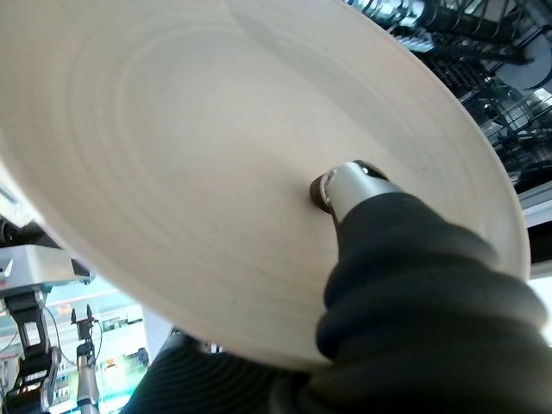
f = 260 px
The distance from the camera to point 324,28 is 16.5 centimetres.
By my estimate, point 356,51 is 16.5 centimetres from the camera.
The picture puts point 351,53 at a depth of 16.5 centimetres.
